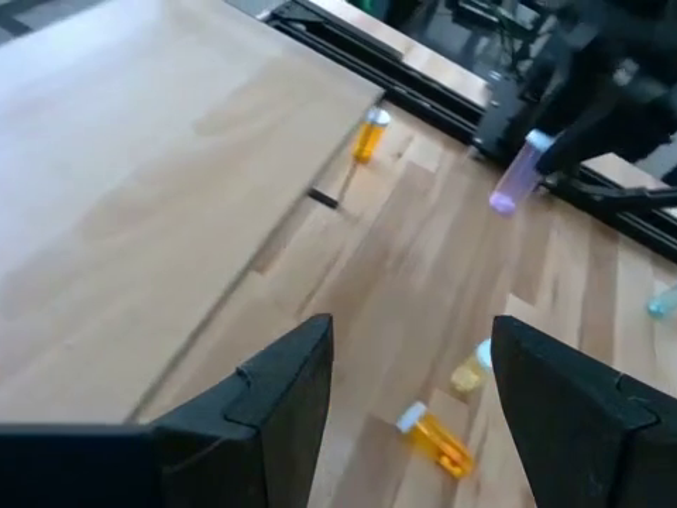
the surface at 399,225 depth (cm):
49.4
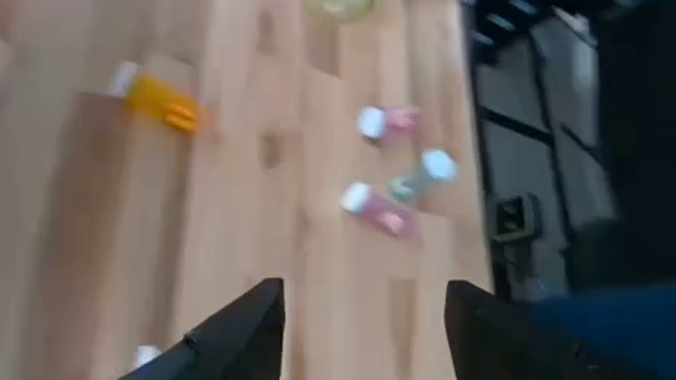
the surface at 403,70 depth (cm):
53.3
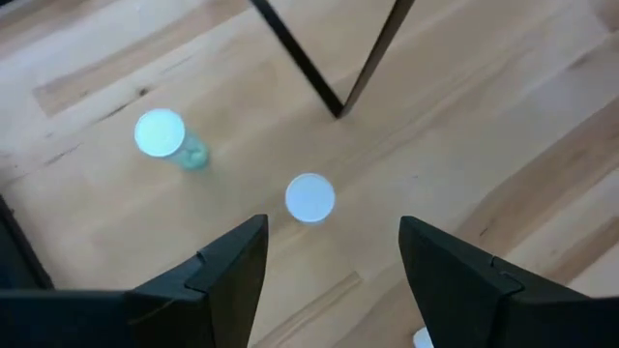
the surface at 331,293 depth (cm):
22.0
